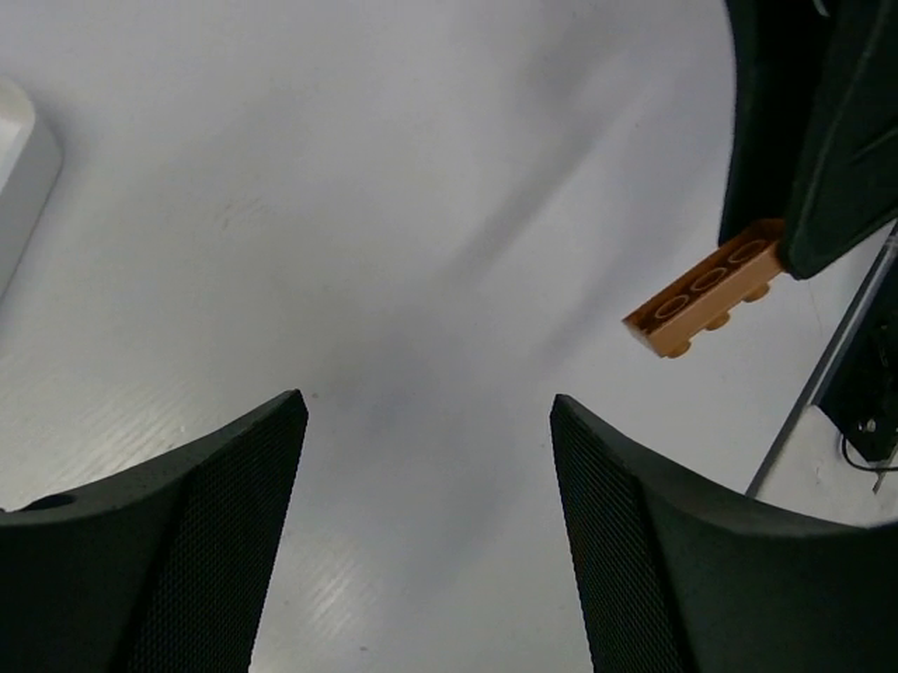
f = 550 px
The shallow white divided plastic tray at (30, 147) lies roughly 24.9 centimetres from the fingertips.
